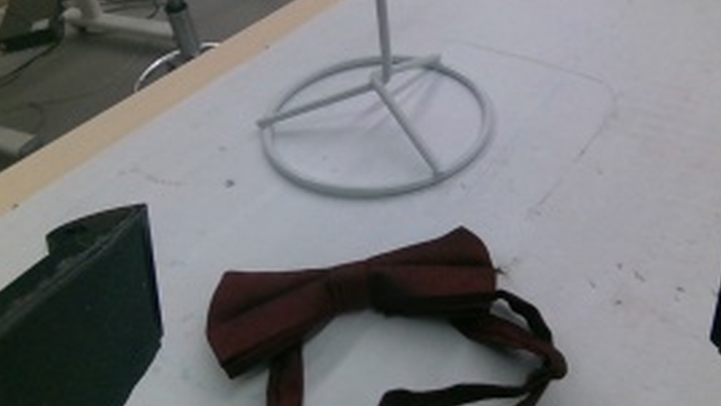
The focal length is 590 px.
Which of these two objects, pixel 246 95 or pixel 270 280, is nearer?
pixel 270 280

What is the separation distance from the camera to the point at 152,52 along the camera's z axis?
181.6cm

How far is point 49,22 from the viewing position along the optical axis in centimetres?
193.9

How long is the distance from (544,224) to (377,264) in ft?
0.288

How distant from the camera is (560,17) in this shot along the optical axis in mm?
418

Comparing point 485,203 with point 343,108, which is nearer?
point 485,203

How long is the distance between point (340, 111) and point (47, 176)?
0.192 m

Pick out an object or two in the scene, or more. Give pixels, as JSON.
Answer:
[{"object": "bow tie", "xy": [372, 289]}]

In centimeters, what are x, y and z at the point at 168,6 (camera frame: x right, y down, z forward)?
(-39.8, -40.7, 121.3)

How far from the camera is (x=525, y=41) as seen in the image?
0.399 m

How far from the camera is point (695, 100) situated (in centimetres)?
33.1

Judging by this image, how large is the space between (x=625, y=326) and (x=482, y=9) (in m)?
0.286

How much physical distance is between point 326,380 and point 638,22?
13.14 inches

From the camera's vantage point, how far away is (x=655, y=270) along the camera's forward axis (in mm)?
250

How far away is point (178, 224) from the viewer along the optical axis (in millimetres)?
306

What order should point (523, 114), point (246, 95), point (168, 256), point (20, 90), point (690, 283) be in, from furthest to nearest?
point (20, 90)
point (246, 95)
point (523, 114)
point (168, 256)
point (690, 283)

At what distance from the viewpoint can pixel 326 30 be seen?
44.0cm

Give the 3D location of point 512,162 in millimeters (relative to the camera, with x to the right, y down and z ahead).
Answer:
(82, -22, 311)
